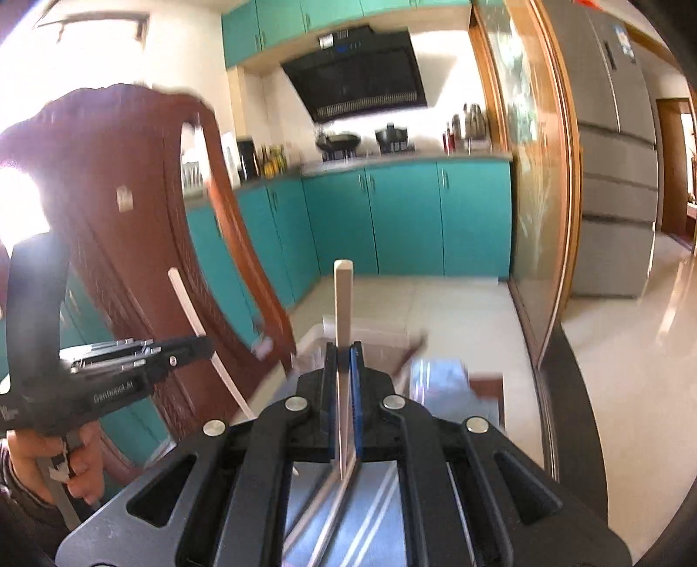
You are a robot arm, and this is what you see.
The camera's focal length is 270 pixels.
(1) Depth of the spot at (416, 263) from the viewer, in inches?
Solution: 64.3 inches.
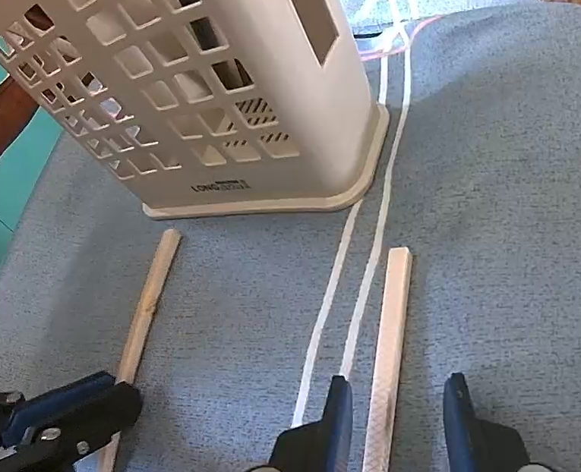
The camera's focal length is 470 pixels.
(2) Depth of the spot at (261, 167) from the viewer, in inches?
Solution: 7.4 inches.
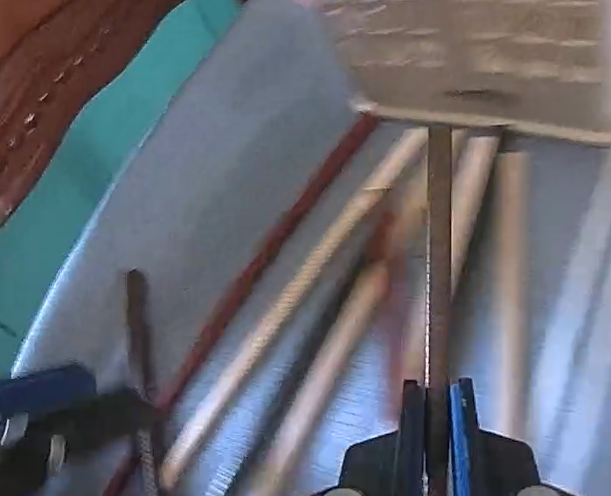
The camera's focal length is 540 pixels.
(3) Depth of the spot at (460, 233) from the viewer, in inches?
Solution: 7.3 inches.
